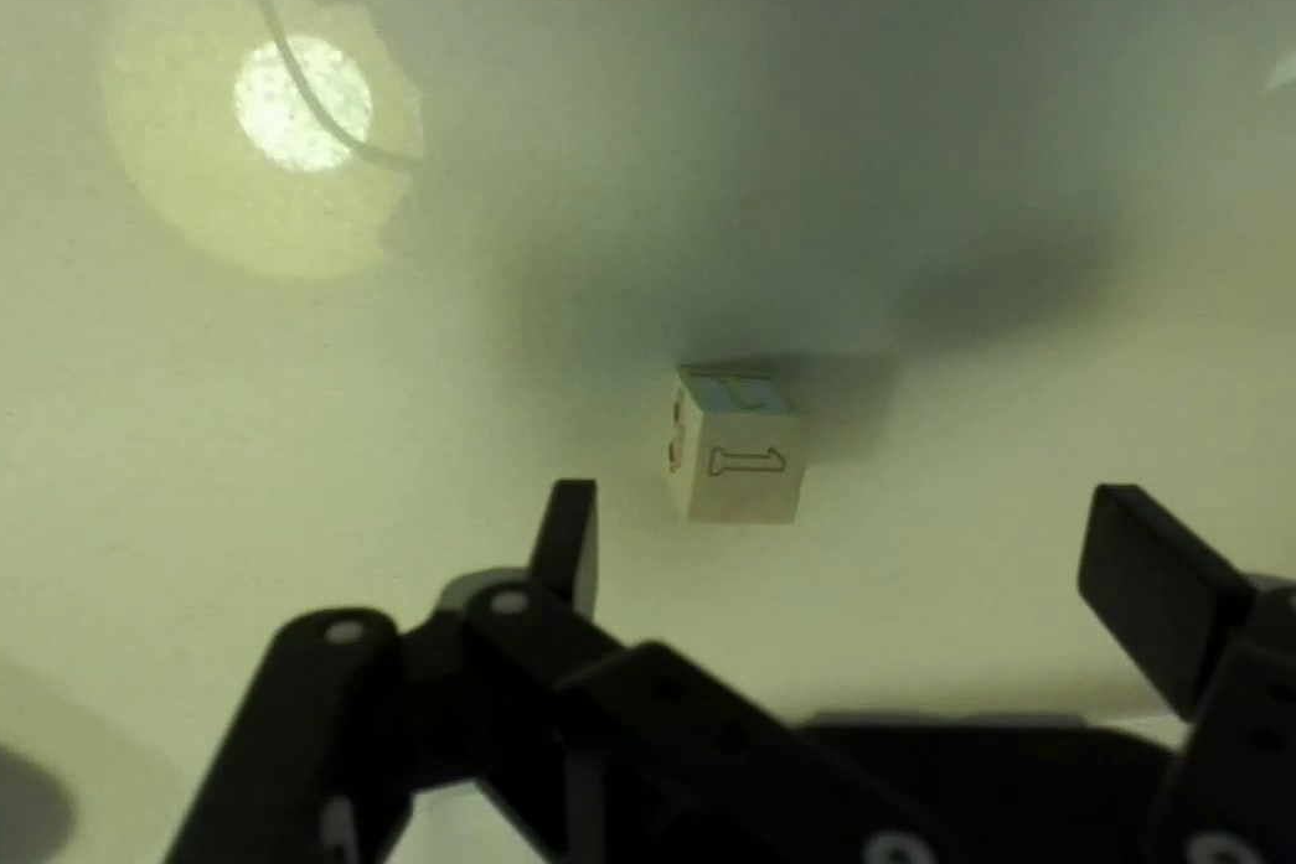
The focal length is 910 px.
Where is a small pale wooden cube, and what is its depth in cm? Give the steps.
Pixel: (736, 450)
Edge pixels: (732, 522), (741, 372)
Span in pixels = √((741 - 732)² + (522 - 372)²) = 150 px
Real span ≈ 3.9 cm
Depth = focal length × real span / span in pixels = 910 × 3.9 / 150 = 23.7 cm
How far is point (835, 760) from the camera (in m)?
0.078
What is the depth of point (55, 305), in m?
0.204
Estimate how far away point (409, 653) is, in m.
0.111
